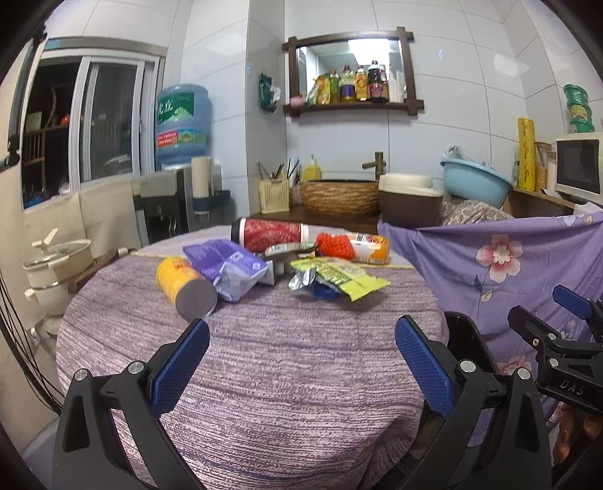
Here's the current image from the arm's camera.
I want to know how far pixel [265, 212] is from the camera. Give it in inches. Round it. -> Approximately 42 inches.
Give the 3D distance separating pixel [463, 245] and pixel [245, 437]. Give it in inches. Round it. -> My estimate is 30 inches.
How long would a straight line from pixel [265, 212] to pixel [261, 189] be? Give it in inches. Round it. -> Estimated: 4 inches.
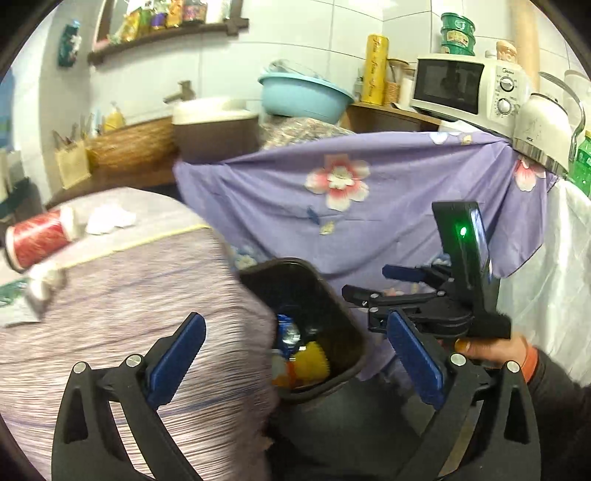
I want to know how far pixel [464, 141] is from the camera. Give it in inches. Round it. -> Approximately 14 inches.
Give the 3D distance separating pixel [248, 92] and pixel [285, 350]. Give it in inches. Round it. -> My estimate is 40 inches.
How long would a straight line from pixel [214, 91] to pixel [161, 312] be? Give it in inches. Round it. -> Estimated: 38 inches.
